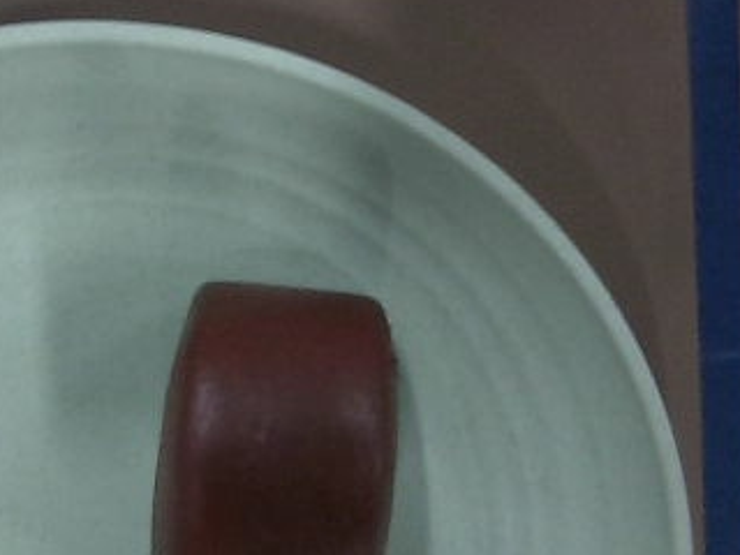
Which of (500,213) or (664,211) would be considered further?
(664,211)

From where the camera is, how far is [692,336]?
0.210m

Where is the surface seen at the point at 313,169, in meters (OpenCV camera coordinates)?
(-0.010, -0.019, 0.184)

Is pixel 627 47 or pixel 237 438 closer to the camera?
pixel 237 438

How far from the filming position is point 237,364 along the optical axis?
16.2 cm

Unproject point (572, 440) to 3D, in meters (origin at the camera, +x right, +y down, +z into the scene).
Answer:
(0.037, 0.029, 0.197)

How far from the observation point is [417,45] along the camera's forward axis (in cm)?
19.3

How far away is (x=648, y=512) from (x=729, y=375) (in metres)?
0.036

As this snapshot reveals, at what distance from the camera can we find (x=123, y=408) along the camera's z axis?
0.196m

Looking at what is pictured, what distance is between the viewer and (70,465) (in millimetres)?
197

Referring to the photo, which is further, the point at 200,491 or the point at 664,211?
the point at 664,211

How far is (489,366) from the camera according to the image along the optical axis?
19.7cm

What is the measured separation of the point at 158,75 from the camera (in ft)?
0.556

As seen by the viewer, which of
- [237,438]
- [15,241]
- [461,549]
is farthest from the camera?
[461,549]

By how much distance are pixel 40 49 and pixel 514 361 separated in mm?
98

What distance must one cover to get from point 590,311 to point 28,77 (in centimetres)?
10.0

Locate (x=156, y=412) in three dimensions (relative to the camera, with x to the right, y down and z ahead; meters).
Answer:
(-0.039, 0.025, 0.197)

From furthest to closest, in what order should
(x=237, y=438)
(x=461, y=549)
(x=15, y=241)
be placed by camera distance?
1. (x=461, y=549)
2. (x=15, y=241)
3. (x=237, y=438)

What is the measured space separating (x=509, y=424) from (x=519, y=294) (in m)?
0.027

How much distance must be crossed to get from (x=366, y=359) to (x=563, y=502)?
0.058m

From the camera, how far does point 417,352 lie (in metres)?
0.199

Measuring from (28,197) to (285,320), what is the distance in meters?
0.053

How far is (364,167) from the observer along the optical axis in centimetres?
18.2
